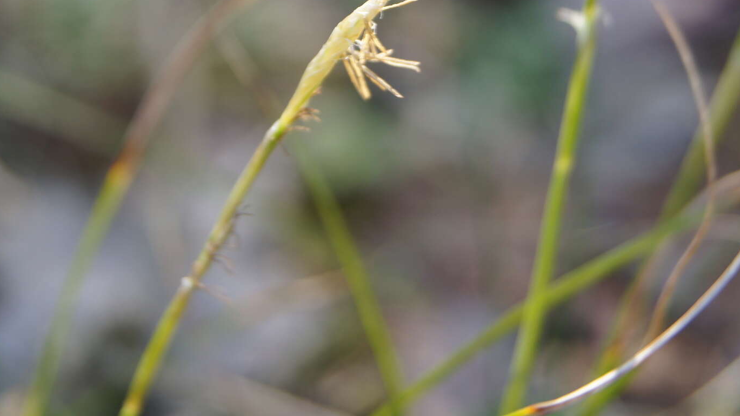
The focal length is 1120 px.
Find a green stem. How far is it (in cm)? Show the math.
Location: (357, 287)
Edge pixels: (306, 163), (401, 413)
Size in the image = sqrt((401 - 306)^2 + (413 - 163)^2) = 267 px
True size: about 2.3 cm
Depth = focal length * true size / size in the image = 1120 * 2.3 / 267 = 9.6 cm
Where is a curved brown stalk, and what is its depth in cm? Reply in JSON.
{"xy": [213, 26], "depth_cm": 9.6}
